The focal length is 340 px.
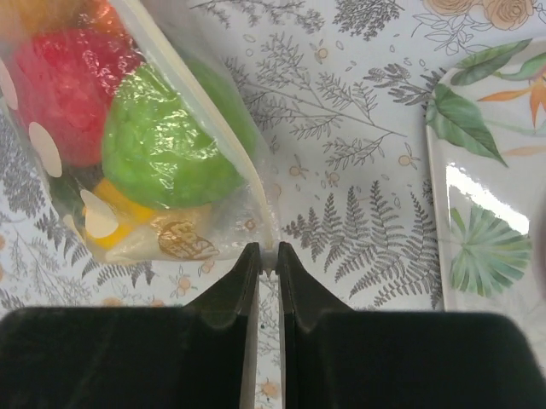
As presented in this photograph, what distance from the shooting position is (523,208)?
0.787 ft

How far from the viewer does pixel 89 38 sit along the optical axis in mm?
154

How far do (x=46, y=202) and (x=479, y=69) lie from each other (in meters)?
0.425

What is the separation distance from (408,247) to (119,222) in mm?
214

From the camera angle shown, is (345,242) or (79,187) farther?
(345,242)

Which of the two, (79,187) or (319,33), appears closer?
(79,187)

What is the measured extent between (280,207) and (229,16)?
16.8 cm

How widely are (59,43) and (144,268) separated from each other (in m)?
0.232

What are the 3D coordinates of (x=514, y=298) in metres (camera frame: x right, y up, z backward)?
(0.181, -0.068, -0.249)

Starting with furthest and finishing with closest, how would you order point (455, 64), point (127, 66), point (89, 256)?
point (89, 256), point (455, 64), point (127, 66)

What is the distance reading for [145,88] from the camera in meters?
0.147

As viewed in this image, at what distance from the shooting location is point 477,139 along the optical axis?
24.3 cm

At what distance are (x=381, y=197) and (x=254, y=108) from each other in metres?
0.130

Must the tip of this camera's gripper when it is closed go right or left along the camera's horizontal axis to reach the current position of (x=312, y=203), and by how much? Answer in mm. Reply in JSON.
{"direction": "right", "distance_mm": 35}

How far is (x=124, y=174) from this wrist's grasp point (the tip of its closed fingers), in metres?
0.077

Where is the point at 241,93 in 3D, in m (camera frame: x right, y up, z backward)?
(-0.028, 0.099, -0.289)

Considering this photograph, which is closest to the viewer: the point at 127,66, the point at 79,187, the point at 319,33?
the point at 127,66

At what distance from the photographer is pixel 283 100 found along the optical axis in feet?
0.920

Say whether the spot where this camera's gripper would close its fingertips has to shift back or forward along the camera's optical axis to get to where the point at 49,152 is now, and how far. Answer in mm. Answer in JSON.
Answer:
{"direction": "forward", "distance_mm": 23}

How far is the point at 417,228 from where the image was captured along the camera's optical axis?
267 millimetres

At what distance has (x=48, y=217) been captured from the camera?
1.201ft

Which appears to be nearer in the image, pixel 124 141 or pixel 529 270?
pixel 124 141

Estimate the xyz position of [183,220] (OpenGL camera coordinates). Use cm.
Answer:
(-4.4, -0.6, -16.3)

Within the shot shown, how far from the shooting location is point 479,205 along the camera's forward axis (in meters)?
0.248

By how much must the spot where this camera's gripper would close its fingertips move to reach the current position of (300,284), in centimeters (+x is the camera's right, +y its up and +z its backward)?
(1.0, -0.4, 4.9)

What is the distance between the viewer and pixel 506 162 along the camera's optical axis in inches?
9.43

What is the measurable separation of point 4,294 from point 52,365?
488 mm
